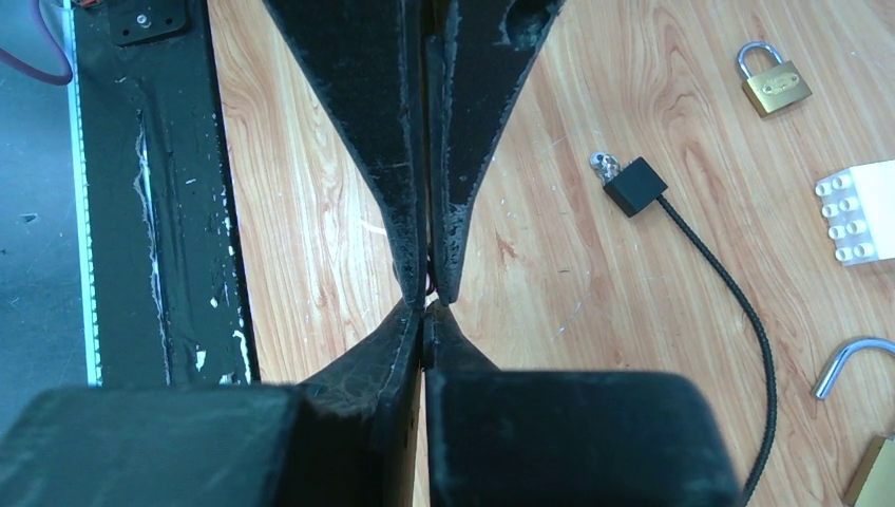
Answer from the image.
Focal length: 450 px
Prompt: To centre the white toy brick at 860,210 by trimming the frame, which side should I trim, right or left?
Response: Left

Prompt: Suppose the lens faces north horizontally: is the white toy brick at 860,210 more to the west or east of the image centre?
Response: East

